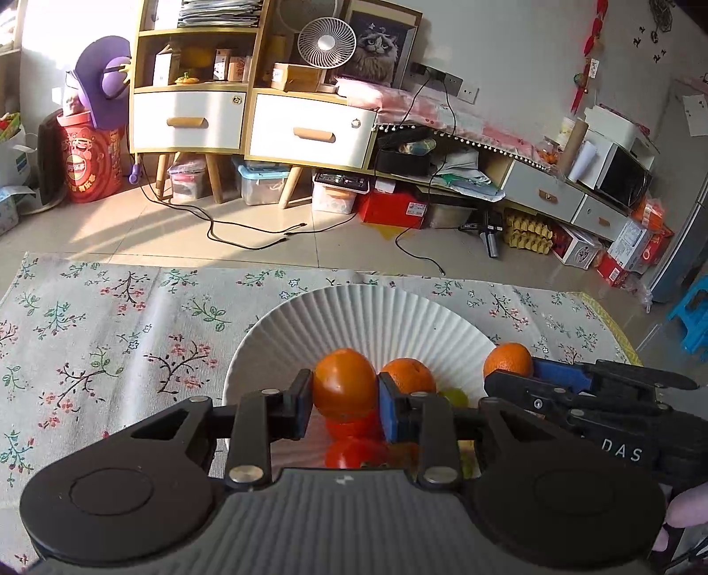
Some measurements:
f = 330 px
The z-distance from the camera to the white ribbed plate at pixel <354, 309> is 0.247 m.
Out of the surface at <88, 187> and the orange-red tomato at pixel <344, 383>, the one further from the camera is the surface at <88, 187>.
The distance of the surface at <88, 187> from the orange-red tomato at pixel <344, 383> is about 1.217 m.
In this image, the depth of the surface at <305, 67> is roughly 0.754 m.
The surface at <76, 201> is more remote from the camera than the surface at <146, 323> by 0.621 m.
